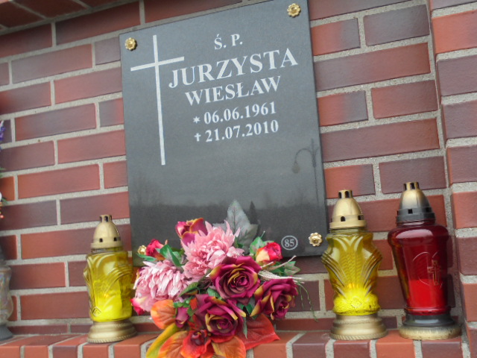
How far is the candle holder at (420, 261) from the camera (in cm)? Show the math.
Edges: (411, 182), (431, 340)
Actual size ≈ 29.6 cm
Size in pixels = √((431 − 411)² + (340 − 182)²) = 159 px
Focal length ≈ 520 px
Depth = focal length × actual size / size in pixels = 520 × 29.6 / 159 = 96.8 cm
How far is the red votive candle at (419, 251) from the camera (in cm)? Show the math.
Edges: (411, 181), (430, 339)
Actual size ≈ 29.6 cm
Size in pixels = √((430 − 411)² + (339 − 181)²) = 159 px
Depth = focal length × actual size / size in pixels = 520 × 29.6 / 159 = 96.8 cm
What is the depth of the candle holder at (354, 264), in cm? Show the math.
Edges: (346, 189), (358, 340)
Actual size ≈ 29.5 cm
Size in pixels = √((358 − 346)² + (340 − 189)²) = 151 px
Depth = focal length × actual size / size in pixels = 520 × 29.5 / 151 = 101.6 cm
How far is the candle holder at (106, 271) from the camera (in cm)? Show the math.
Edges: (105, 214), (113, 342)
Actual size ≈ 29.3 cm
Size in pixels = √((113 − 105)² + (342 − 214)²) = 128 px
Depth = focal length × actual size / size in pixels = 520 × 29.3 / 128 = 119.0 cm
